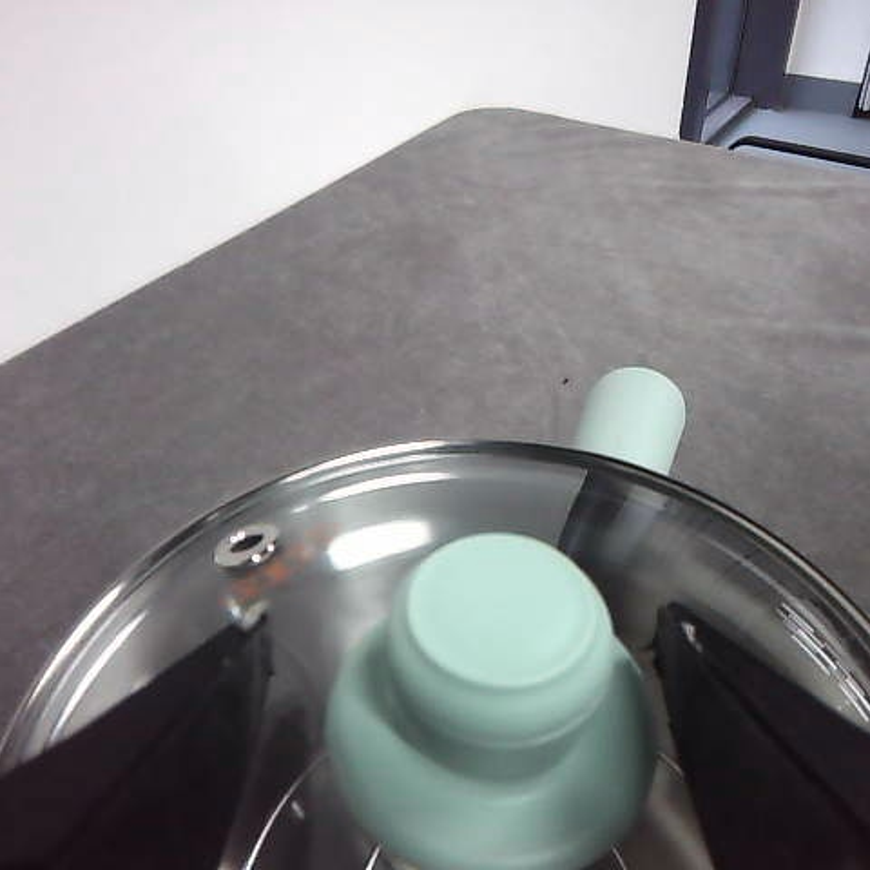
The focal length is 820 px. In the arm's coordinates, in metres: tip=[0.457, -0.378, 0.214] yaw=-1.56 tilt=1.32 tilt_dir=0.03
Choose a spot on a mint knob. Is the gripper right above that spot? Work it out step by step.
Mint knob: pixel (495, 696)
Where the gripper would land: (470, 633)
Gap right in the image ≈ 0.004 m
Gap up in the image ≈ -0.019 m
Image right, in the arm's axes = (cos(yaw), sin(yaw)) = (cos(-1.56), sin(-1.56)) = (0.011, -1.000)
Image up, in the arm's axes = (-sin(yaw), cos(yaw)) = (1.000, 0.011)
Move = gap right × image right + gap up × image up = 0.004 × (0.011, -1.000) + (-0.019) × (1.000, 0.011) = (-0.019, -0.004) m
New position = tip + move = (0.457, -0.378) + (-0.019, -0.004) = (0.438, -0.382) m
Distance to move = √((-0.019)² + (-0.004)²) = 0.019 m
Lined up (within 0.02 m)? 0.019 < 0.02, so yes
